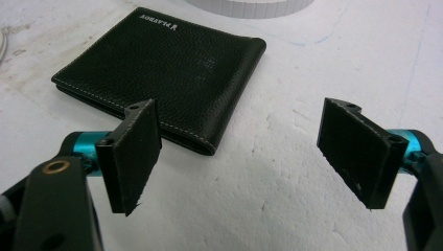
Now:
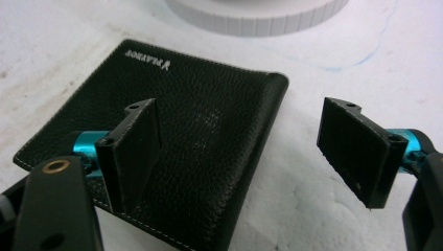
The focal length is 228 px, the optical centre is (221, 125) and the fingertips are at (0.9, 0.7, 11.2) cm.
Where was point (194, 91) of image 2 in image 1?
[196, 45]
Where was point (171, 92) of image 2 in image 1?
[178, 45]
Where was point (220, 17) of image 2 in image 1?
[216, 0]
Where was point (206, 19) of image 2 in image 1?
[204, 0]
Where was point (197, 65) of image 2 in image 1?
[198, 29]
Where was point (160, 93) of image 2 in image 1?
[169, 45]
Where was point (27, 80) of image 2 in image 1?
[50, 32]
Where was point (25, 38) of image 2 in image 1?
[45, 0]
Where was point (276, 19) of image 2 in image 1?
[259, 4]
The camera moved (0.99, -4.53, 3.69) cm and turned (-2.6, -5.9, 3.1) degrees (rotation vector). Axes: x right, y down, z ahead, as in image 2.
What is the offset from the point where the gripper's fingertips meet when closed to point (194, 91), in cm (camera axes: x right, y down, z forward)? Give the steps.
Match in image 1: (196, 45)
Lens distortion: small
With the camera's turn undone = (196, 45) rotated by (2.6, 5.9, -3.1) degrees = (215, 35)
Parallax in y = 35 - 91 = -56 px
Pixels from centre = 35 - 125 = -90 px
Depth = (focal length · move down - pixels from centre · move ahead) / parallax = (228 · (-4.53) - (-90) · 3.69) / (-56) = (-1032.84 - (-332.1)) / (-56) = -700.74 / (-56) = 12.5 cm
Right of the camera = (x - centre x) · depth / focal length = (194 - 221) · 12.5 / 228 = -1.5 cm
Down from the camera = (y - centre y) · depth / focal length = (91 - 125) · 12.5 / 228 = -1.9 cm
Offset = (right, down, depth) - fingertips = (-1.5, -1.9, 12.5) - (0.9, 0.7, 11.2) = (-2.4, -2.6, 1.3) cm
Between the fingers? no
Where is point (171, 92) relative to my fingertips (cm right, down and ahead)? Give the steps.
Match in image 1: (178, 45)
Lens distortion: small
With the camera's turn undone = (178, 45) rotated by (2.6, 5.9, -3.1) degrees = (197, 36)
Parallax in y = 36 - 92 = -56 px
Pixels from centre = 36 - 125 = -89 px
Depth = (focal length · move down - pixels from centre · move ahead) / parallax = (228 · (-4.53) - (-89) · 3.69) / (-56) = (-1032.84 - (-328.41)) / (-56) = -704.43 / (-56) = 12.6 cm
Right of the camera = (x - centre x) · depth / focal length = (171 - 221) · 12.6 / 228 = -2.8 cm
Down from the camera = (y - centre y) · depth / focal length = (92 - 125) · 12.6 / 228 = -1.8 cm
Offset = (right, down, depth) - fingertips = (-2.8, -1.8, 12.6) - (0.9, 0.7, 11.2) = (-3.7, -2.5, 1.4) cm
Between the fingers? no
